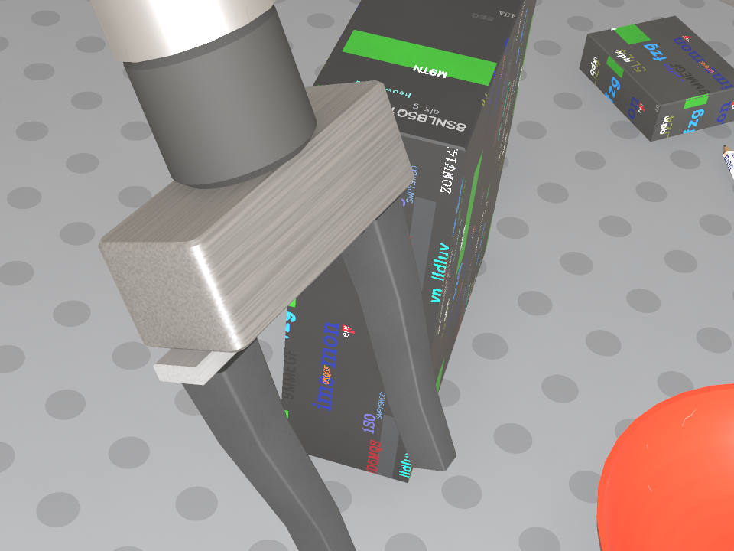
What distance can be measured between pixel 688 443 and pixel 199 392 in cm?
29.3

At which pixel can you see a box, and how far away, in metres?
(660, 76), 0.781 metres

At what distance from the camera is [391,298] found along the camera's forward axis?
1.368 feet

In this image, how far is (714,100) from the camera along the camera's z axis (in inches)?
30.64

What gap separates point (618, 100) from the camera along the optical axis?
2.614 ft

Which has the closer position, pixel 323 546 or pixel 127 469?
pixel 323 546

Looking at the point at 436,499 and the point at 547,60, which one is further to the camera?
the point at 547,60

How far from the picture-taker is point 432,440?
436 millimetres

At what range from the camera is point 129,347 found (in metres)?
0.622

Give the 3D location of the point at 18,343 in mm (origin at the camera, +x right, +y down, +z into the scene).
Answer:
(-168, 33, 617)

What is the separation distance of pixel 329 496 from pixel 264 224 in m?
0.094

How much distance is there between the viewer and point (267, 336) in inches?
24.99

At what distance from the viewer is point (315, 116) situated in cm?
37.9

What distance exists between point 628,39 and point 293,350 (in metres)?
0.379

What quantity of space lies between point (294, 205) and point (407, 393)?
0.101m

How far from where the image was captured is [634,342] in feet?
2.143

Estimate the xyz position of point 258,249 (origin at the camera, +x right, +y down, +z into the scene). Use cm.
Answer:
(-2.9, -0.7, 34.4)

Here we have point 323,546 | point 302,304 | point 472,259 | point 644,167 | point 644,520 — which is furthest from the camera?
point 644,167
